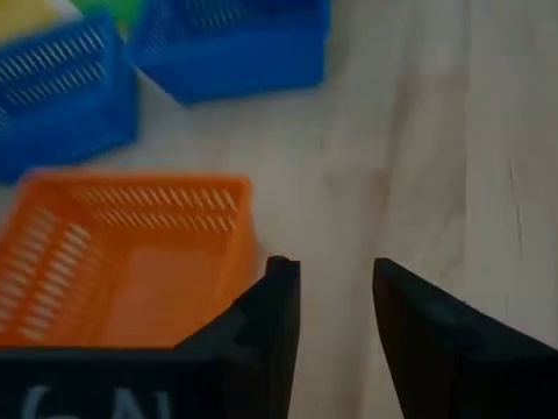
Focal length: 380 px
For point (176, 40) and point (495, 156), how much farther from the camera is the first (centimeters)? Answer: 11.0 cm
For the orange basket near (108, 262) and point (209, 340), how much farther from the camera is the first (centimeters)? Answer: 20.4 cm
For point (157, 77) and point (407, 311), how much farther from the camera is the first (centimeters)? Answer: 22.6 cm
